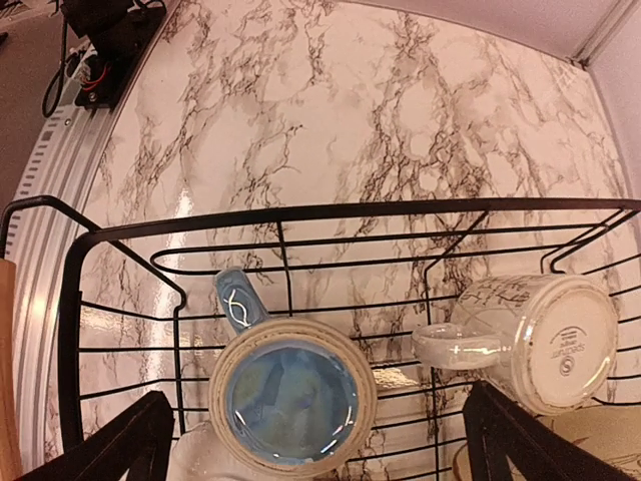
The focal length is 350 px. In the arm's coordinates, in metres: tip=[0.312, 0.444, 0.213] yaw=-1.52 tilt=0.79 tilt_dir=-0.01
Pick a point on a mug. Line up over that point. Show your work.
Mug: at (292, 388)
Spot straight below the gripper: (310, 388)
Error right in the picture ~ -0.008 m
Error up in the picture ~ 0.000 m
Picture right, in the arm's axes = (cos(yaw), sin(yaw)) = (cos(-1.52), sin(-1.52)) = (0.051, -0.999)
Picture up, in the arm's axes = (-sin(yaw), cos(yaw)) = (0.999, 0.051)
Move = error right * picture right + error up * picture up = -0.008 * (0.051, -0.999) + 0.000 * (0.999, 0.051) = (0.000, 0.008) m
Goal = tip + move = (0.312, 0.444) + (0.000, 0.008) = (0.312, 0.452) m
Length of the move = sqrt(0.000**2 + 0.008**2) = 0.008 m
Lined up to begin with (within 0.02 m)? 0.008 < 0.02, so yes
